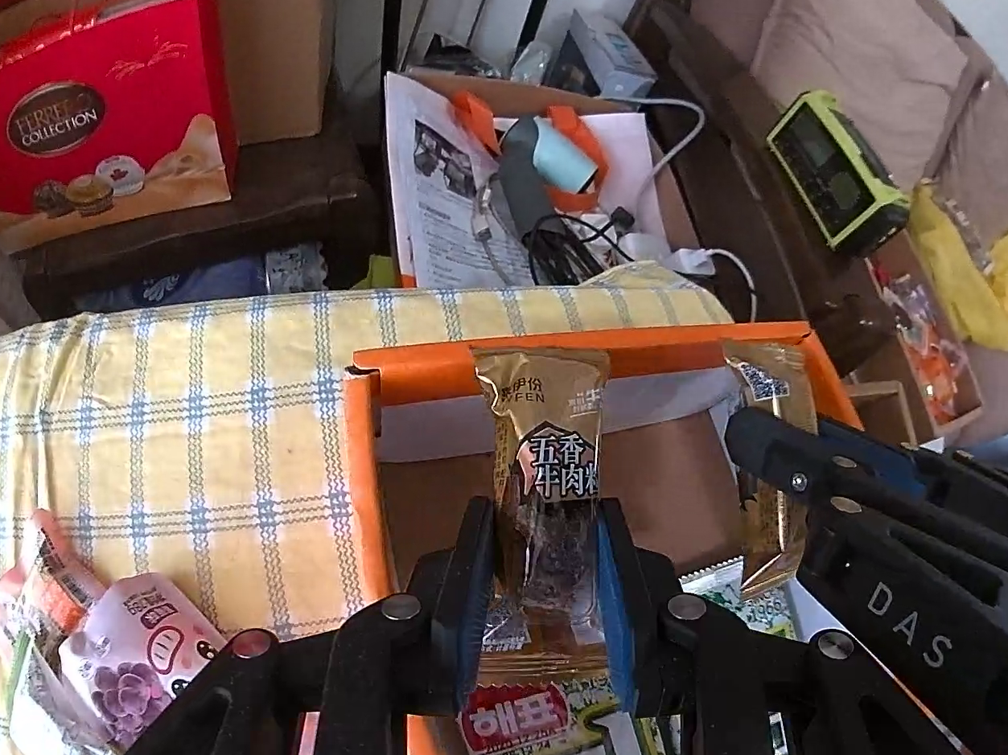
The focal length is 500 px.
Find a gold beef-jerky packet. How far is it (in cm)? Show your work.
Location: (544, 396)
Edges: (529, 623), (542, 349)
Size in the image = √((542 - 529)² + (623 - 349)²) = 274 px
Real size ≈ 6.7 cm
Depth = focal length × real size / size in the image = 500 × 6.7 / 274 = 12.2 cm
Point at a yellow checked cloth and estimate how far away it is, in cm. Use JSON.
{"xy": [182, 440], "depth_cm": 16.0}
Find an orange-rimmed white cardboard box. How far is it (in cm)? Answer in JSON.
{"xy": [418, 422], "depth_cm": 15.0}
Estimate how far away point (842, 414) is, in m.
0.173
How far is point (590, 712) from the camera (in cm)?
15.1
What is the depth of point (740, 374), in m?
0.146
